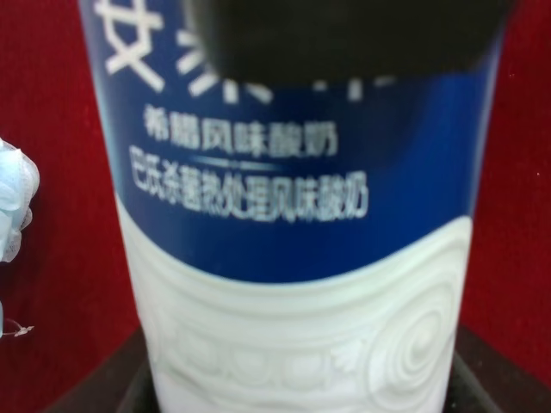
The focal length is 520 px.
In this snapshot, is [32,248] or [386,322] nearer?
[386,322]

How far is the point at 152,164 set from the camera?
0.200 feet

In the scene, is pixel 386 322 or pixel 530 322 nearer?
pixel 386 322

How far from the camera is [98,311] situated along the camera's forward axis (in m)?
0.376

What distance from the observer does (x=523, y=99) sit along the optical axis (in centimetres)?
35.7

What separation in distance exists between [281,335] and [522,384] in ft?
0.132

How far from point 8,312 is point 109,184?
118mm

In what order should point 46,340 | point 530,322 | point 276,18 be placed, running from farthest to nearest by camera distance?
1. point 46,340
2. point 530,322
3. point 276,18

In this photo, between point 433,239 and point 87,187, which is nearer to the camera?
point 433,239

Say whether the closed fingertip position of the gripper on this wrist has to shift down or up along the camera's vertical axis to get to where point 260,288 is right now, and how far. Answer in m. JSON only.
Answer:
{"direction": "up", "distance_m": 0.018}

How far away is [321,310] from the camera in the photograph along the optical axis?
0.203 ft

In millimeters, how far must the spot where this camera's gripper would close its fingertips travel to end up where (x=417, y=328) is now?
56

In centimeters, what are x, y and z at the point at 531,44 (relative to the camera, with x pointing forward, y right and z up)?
(36.2, 17.3, 11.2)

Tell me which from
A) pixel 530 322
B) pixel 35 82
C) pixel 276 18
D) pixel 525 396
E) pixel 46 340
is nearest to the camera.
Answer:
pixel 276 18

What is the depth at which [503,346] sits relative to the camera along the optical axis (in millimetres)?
333

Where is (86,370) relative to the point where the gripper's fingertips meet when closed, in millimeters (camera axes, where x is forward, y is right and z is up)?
(250, -138, -86)

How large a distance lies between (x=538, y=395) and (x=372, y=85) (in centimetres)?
5.2

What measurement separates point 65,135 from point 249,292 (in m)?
0.383

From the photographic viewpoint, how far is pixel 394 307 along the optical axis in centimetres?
6.5

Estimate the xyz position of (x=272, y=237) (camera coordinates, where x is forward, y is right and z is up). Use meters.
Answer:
(0.058, -0.001, -0.003)

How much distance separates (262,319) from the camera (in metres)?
0.062

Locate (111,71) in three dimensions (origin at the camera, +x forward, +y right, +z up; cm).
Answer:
(6.0, -1.9, 1.5)

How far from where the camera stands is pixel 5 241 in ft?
1.168

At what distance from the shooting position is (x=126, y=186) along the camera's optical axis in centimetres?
6.7

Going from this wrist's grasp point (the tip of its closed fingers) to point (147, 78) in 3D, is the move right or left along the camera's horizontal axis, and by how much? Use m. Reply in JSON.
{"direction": "left", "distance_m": 0.018}
